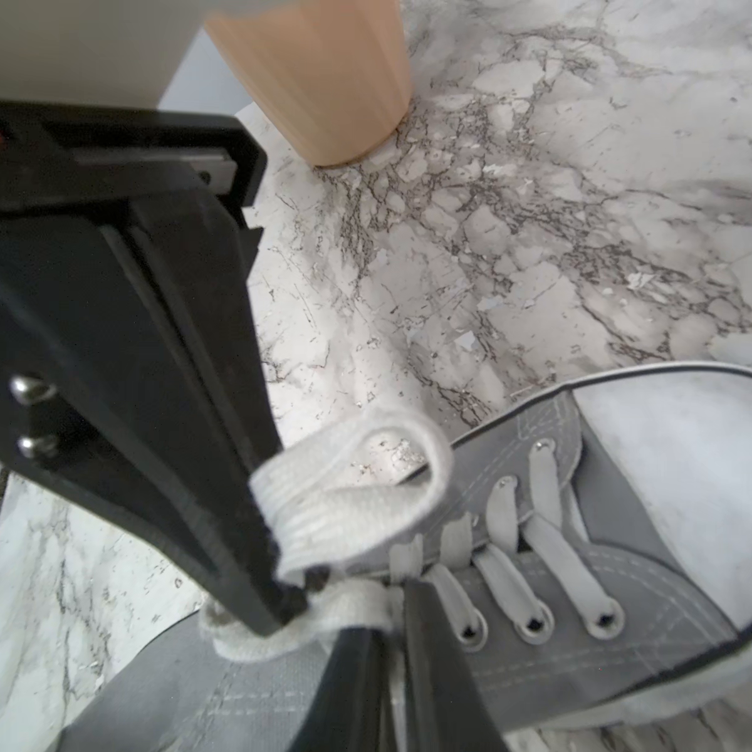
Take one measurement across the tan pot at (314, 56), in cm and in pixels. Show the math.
Physical size ≈ 11.8 cm
Opposite edges: (250, 93), (408, 67)
Apparent size = sqrt((408 - 250)^2 + (93 - 67)^2) = 160 px
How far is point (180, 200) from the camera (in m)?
0.080
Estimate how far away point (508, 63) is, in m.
0.321
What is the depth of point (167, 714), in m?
0.137
